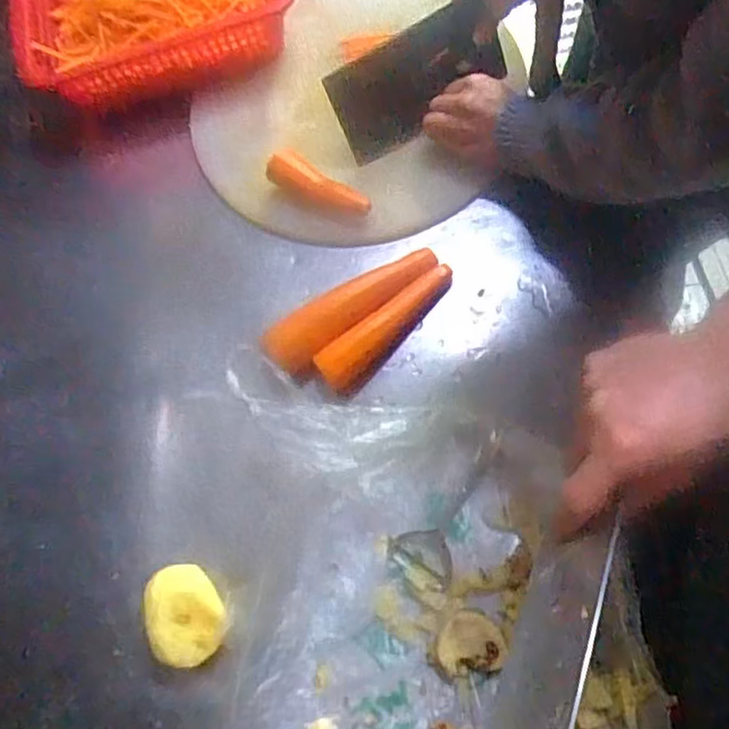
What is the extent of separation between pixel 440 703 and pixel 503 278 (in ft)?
1.19

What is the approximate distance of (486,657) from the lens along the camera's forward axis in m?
0.52

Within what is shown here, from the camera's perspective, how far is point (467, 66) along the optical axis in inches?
27.18

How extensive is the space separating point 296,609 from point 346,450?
5.07 inches

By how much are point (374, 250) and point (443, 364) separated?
0.14 meters

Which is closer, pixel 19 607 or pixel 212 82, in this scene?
pixel 19 607

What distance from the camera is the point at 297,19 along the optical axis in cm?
75.1

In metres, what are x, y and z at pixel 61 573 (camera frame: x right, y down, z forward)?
(-0.246, 0.170, 0.589)

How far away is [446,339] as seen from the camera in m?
0.64

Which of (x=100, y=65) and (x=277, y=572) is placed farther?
(x=100, y=65)

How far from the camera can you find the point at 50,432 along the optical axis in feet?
2.07

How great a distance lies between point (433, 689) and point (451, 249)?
1.235ft

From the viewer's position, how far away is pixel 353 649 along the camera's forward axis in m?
0.55

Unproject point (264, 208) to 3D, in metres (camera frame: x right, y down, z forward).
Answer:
(-0.100, -0.159, 0.696)

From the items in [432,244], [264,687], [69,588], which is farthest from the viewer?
[432,244]

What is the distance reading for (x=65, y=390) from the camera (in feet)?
2.11

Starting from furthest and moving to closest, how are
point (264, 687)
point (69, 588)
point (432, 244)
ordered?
point (432, 244)
point (69, 588)
point (264, 687)

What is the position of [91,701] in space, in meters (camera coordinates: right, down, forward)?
(-0.211, 0.261, 0.565)

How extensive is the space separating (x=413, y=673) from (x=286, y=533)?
0.14 m

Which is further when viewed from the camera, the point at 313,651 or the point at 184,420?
the point at 184,420

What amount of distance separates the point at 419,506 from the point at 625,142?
0.34 meters

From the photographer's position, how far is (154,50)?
693 mm

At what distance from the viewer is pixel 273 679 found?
1.754 ft
